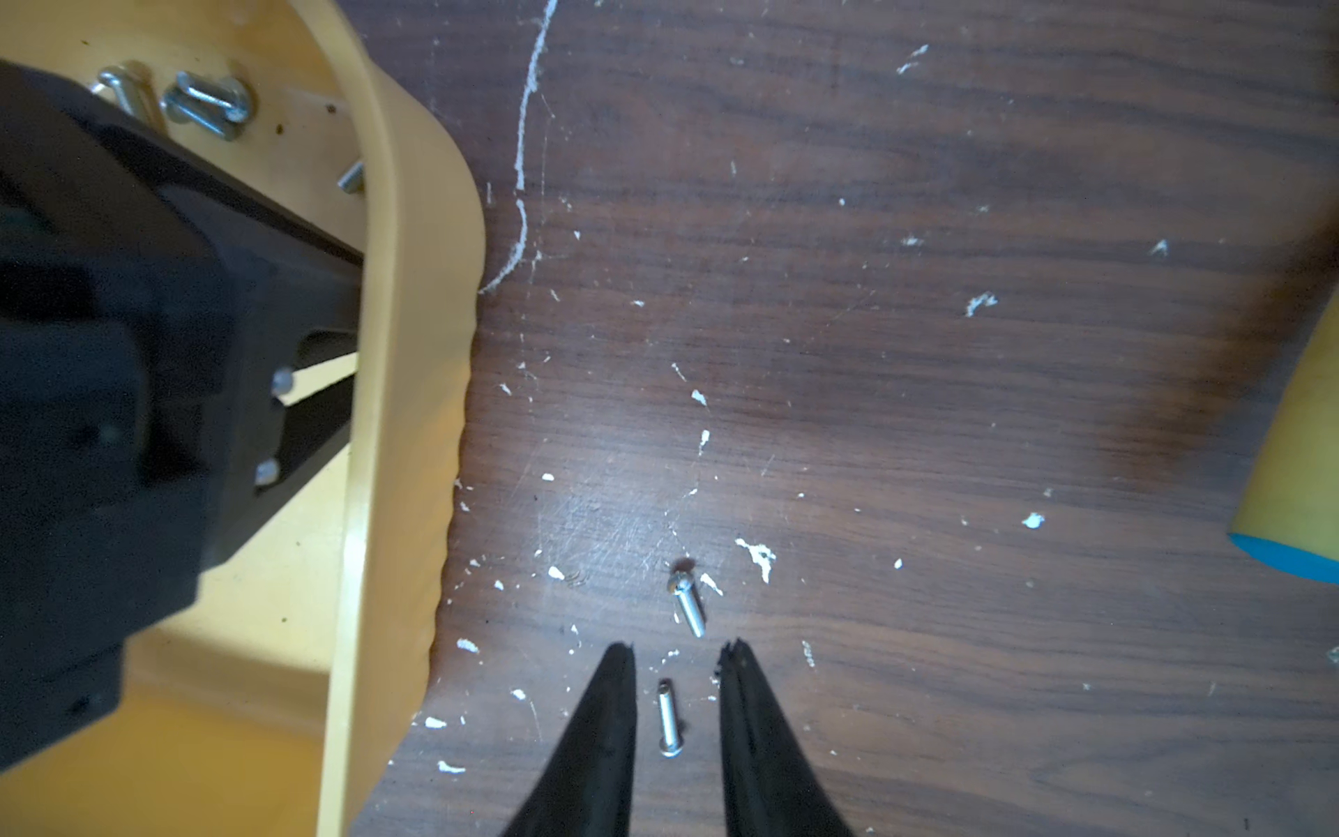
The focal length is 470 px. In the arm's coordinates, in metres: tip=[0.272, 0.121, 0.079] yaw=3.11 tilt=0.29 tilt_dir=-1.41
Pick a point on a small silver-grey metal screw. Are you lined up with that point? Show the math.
Small silver-grey metal screw: at (681, 582)
Spot straight below the gripper: (683, 525)
Offset right in the picture ≈ -0.001 m
Offset up in the picture ≈ -0.019 m
Picture right, in the arm's axes = (cos(yaw), sin(yaw)) = (cos(3.11), sin(3.11)) = (-1.000, 0.032)
Picture up, in the arm's axes = (-sin(yaw), cos(yaw)) = (-0.032, -1.000)
Move = offset right × picture right + offset up × picture up = -0.001 × (-1.000, 0.032) + (-0.019) × (-0.032, -1.000) = (0.002, 0.019) m
Goal = tip + move = (0.272, 0.121) + (0.002, 0.019) = (0.274, 0.140) m
Distance to move = √(0.002² + 0.019²) = 0.019 m
Lined up (within 0.02 m)? 0.019 < 0.02, so yes
